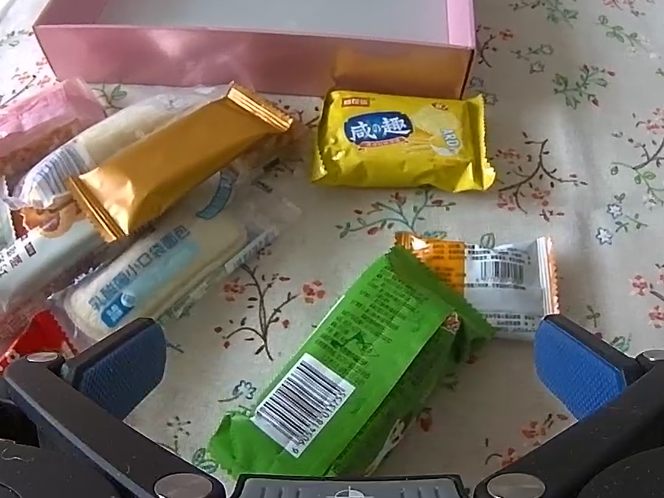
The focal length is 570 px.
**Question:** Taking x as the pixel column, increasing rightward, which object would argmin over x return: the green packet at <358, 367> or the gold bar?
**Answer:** the gold bar

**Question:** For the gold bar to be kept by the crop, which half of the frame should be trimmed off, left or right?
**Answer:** right

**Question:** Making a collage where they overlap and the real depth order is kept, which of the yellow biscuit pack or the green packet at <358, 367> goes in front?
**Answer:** the green packet

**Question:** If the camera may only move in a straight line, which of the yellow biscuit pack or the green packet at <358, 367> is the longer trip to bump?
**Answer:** the yellow biscuit pack

